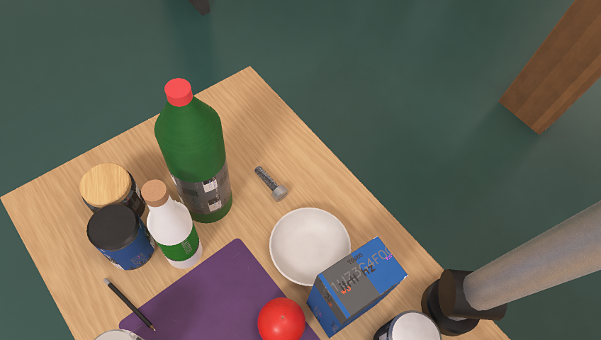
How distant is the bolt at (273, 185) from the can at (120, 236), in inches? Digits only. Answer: 10.7
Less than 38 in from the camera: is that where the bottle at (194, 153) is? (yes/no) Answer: yes
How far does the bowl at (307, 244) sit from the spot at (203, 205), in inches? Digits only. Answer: 7.5
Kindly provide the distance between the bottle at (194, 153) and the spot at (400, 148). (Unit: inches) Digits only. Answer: 62.0
